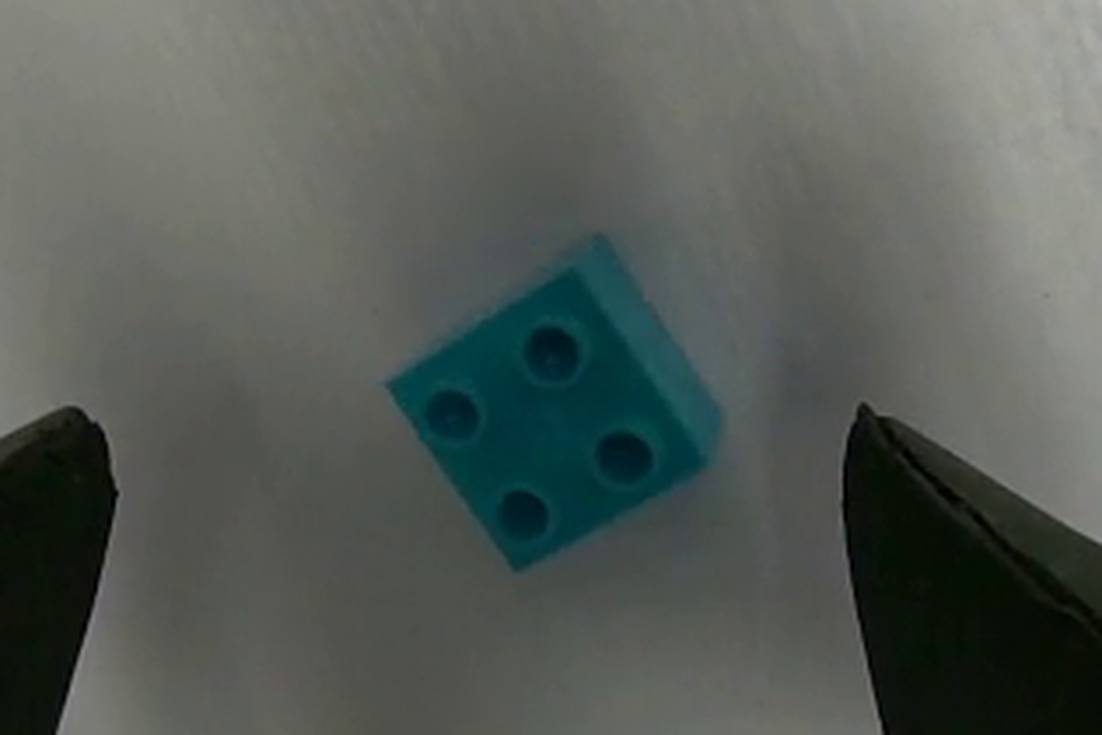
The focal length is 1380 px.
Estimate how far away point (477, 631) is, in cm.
20.9
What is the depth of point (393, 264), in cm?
19.7
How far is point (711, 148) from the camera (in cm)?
18.2
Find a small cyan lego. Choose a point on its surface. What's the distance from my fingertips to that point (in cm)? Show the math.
Where the fingertips would meet: pixel (474, 446), depth: about 14.9 cm
Small cyan lego: pixel (554, 404), depth: about 17.5 cm
Forward = object depth - fingertip depth = 17.5 - 14.9 = 2.6 cm
Right of the fingertips: about 0.9 cm
Down from the fingertips: about -0.3 cm
Distance = sqrt(forward^2 + right^2 + down^2) = sqrt(2.6^2 + 0.9^2 + (-0.3)^2) = 2.8 cm
